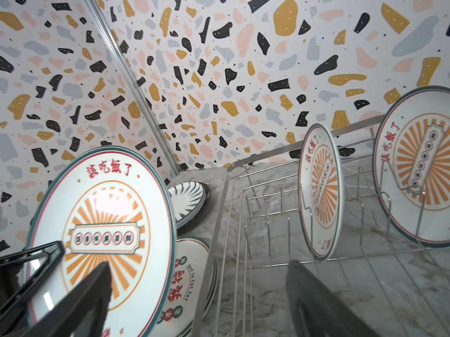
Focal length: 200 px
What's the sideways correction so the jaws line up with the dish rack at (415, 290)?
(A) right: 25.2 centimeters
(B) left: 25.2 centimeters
A
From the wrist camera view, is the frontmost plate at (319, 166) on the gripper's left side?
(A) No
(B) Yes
A
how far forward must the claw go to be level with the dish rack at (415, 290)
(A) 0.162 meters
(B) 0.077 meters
B
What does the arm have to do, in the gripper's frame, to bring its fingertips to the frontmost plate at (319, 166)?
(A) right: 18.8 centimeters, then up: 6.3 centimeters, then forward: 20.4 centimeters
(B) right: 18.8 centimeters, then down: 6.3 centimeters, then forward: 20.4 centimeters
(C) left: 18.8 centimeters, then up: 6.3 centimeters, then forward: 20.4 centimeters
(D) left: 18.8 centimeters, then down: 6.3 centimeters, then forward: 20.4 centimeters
B
